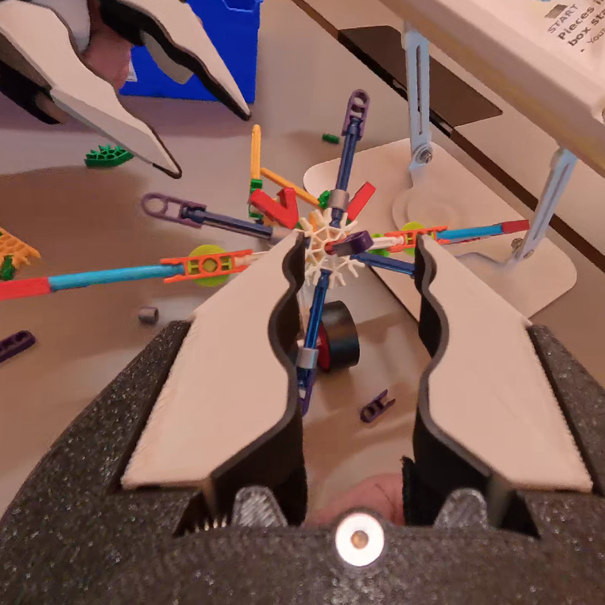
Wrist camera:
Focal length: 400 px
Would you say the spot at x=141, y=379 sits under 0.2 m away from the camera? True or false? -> True.
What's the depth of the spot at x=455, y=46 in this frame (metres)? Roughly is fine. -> Close to 0.21 m.
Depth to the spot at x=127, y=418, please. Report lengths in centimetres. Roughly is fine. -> Looks like 8 cm.
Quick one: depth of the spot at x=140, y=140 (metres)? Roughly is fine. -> The depth is 0.22 m.
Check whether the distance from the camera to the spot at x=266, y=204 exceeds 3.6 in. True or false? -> True.
